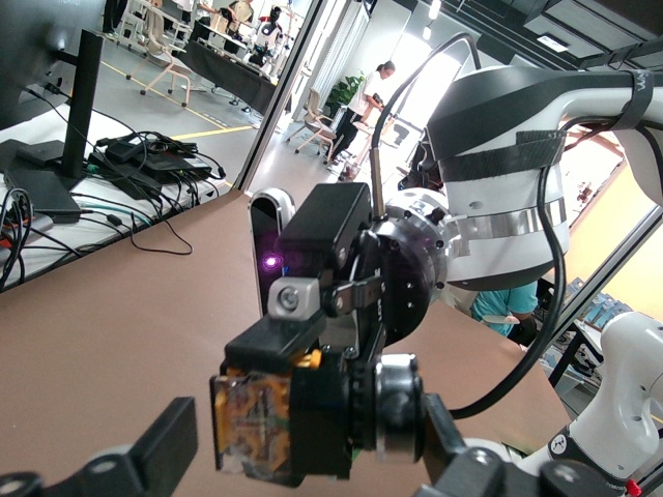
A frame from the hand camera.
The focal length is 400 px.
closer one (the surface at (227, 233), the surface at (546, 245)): The surface at (546, 245)
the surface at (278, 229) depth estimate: 25.7 centimeters
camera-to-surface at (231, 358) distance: 16.1 centimeters
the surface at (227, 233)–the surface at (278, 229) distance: 85.0 centimeters
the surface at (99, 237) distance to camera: 77.3 centimeters
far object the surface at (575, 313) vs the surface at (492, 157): The surface at (575, 313)
